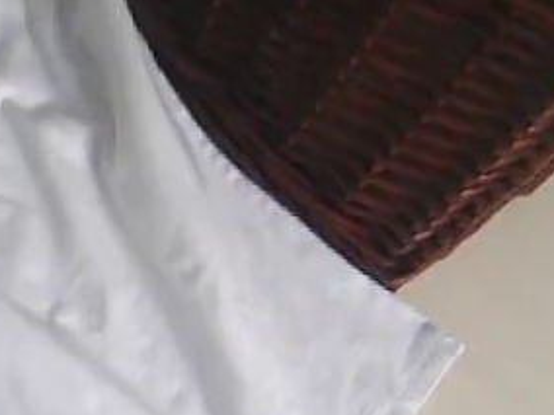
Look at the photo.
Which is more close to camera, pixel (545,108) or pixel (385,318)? pixel (545,108)
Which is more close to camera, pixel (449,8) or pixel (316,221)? pixel (449,8)
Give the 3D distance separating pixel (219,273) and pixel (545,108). ~17.6 cm
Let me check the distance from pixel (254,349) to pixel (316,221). ~9.1 cm
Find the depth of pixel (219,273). ~49.7 cm
